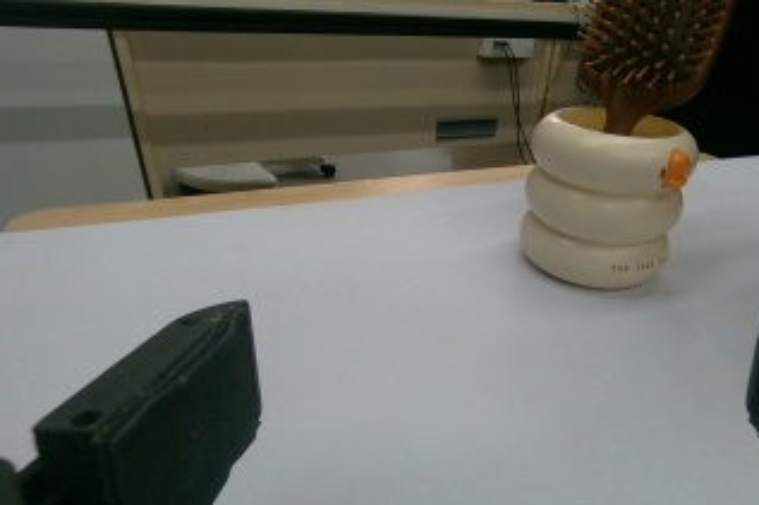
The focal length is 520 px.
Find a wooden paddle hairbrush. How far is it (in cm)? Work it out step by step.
Location: (650, 39)
Opposite edges: (580, 67), (709, 67)
Span in pixels = 709 − 580 = 129 px
Real span ≈ 7.5 cm
Distance from the camera = focal length × real span ÷ span in pixels = 520 × 7.5 ÷ 129 = 30.2 cm
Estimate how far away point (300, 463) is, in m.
0.20
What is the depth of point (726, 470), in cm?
21.4
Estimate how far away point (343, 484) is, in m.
0.20
